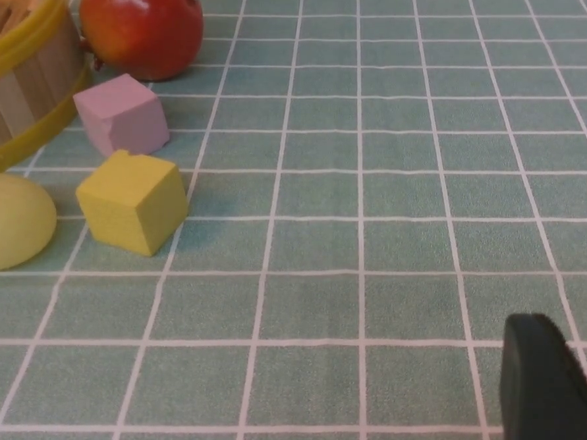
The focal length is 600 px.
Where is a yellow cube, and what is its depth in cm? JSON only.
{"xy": [130, 195], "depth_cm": 28.8}
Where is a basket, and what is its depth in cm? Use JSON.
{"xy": [4, 66], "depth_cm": 33.2}
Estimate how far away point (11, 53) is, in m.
0.334
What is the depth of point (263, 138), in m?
0.380
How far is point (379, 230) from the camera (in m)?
0.320
